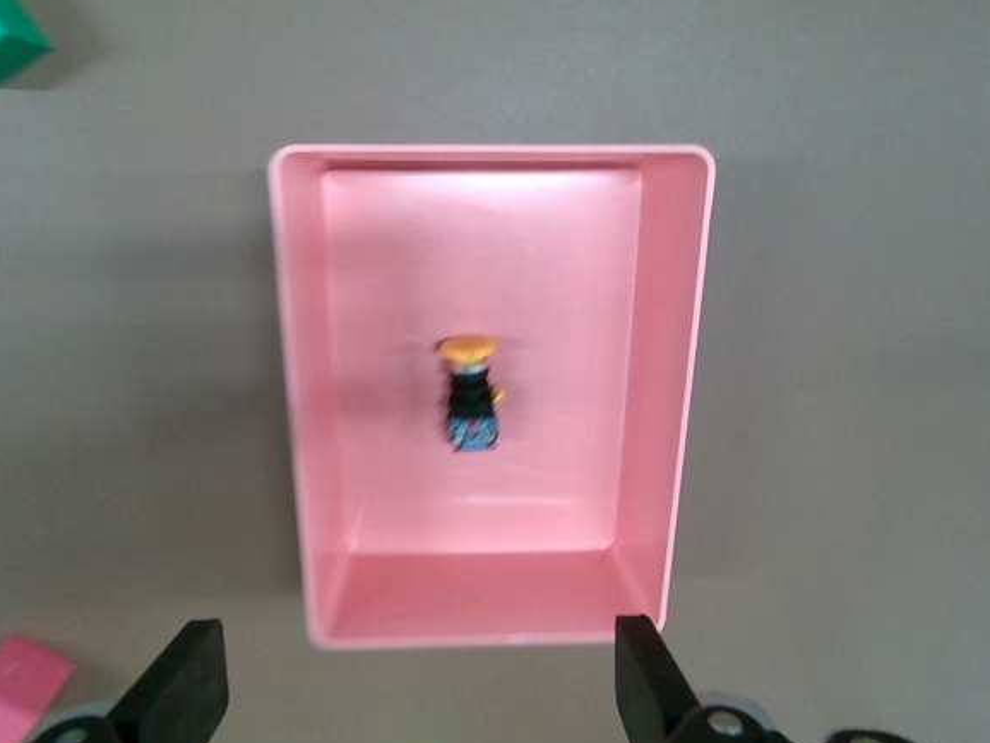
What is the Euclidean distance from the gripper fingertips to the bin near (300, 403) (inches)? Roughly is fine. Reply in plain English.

Distance from the fingertips to the bin near (300, 403): 11 inches.

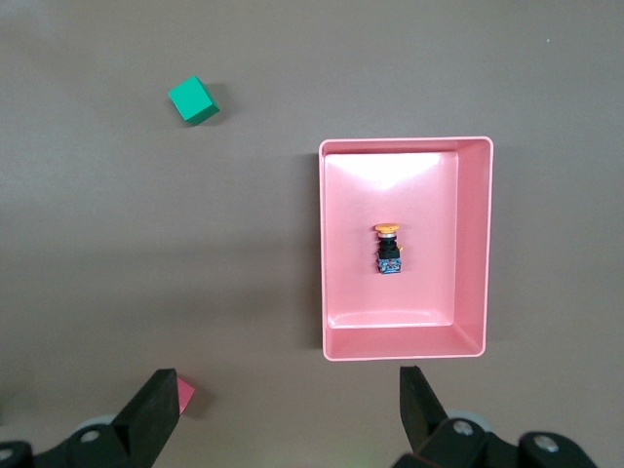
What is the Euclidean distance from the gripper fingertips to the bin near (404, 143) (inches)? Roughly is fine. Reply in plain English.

Distance from the fingertips to the bin near (404, 143): 18 inches.

